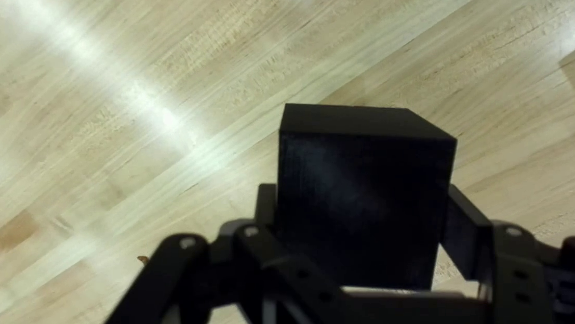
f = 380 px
> I'm wondering how far the black cube at (363, 199) is from the surface at (428, 99).
189 mm.
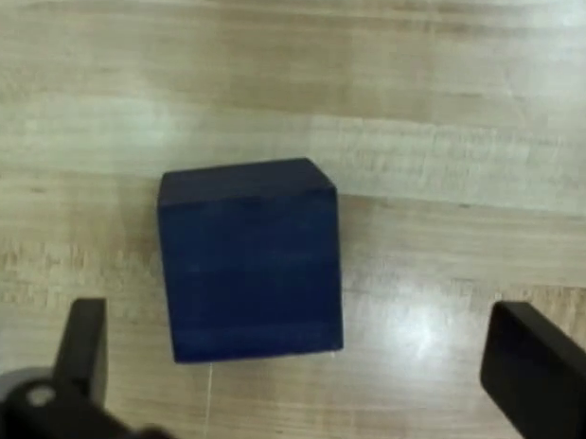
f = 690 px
> I'm wondering how far the surface at (437, 2) is from the dark blue cube at (252, 273).
110 mm.
